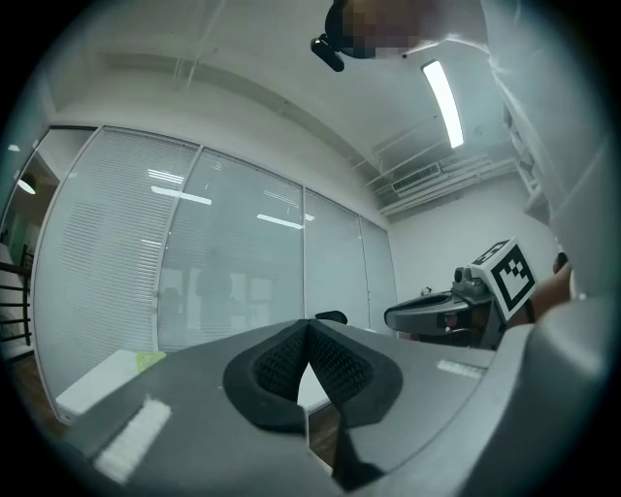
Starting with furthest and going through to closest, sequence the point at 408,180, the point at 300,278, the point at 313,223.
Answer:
the point at 408,180 → the point at 313,223 → the point at 300,278

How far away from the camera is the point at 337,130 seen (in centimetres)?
185.2

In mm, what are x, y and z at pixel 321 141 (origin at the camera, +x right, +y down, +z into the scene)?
(179, -1748, 2074)

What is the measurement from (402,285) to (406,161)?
88.57 inches

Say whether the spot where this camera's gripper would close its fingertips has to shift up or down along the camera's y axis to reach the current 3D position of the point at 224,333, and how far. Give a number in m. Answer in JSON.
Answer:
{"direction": "down", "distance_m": 0.473}

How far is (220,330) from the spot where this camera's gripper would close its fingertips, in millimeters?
962

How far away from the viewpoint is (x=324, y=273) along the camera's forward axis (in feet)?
4.69

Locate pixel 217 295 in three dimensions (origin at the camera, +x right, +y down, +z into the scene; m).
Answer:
(-0.576, 0.293, 0.802)

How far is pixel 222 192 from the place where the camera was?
3.187ft

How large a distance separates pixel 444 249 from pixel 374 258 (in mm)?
1371

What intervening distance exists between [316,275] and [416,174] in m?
2.53

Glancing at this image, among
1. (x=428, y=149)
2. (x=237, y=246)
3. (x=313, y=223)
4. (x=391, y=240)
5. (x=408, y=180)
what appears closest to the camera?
(x=237, y=246)

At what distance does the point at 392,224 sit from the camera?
114.18 inches

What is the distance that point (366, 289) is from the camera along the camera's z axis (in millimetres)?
1843

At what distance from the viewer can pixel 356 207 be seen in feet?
7.17

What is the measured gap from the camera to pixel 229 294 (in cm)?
84.9

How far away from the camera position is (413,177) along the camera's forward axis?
7.128 ft

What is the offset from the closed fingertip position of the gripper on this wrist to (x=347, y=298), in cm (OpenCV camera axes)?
(40.7, 50.6, 145.7)

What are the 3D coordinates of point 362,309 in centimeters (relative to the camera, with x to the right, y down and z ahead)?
(64.3, 75.6, 169.5)

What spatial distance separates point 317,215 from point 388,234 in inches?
77.60

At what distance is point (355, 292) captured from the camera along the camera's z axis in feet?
5.51

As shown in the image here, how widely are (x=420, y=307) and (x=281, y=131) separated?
217.3 centimetres

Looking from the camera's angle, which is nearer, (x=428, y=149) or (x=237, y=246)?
(x=237, y=246)

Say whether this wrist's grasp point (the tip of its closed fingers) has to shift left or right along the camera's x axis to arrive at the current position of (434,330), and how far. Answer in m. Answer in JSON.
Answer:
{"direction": "right", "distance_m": 0.132}

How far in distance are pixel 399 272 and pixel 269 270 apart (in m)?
2.56

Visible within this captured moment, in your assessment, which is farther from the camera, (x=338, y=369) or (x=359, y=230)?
(x=359, y=230)

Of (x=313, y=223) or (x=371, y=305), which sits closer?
(x=313, y=223)
